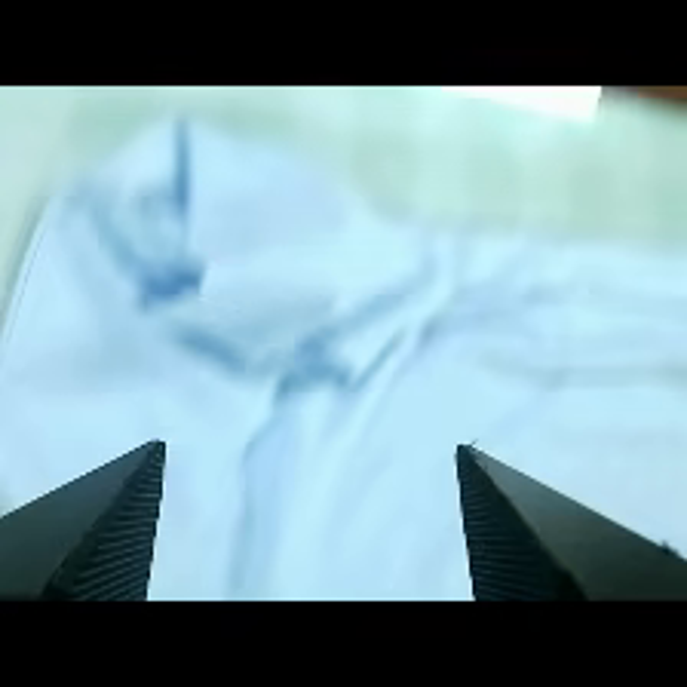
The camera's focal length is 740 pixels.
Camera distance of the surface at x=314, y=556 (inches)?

About 15.2 inches

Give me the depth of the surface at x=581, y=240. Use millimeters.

About 484 millimeters

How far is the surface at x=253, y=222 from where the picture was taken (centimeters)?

About 39.3 centimeters

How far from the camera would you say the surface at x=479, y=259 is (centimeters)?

About 45.0 centimeters

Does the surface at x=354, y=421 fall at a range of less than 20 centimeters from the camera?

No

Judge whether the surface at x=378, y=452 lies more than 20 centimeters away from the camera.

Yes

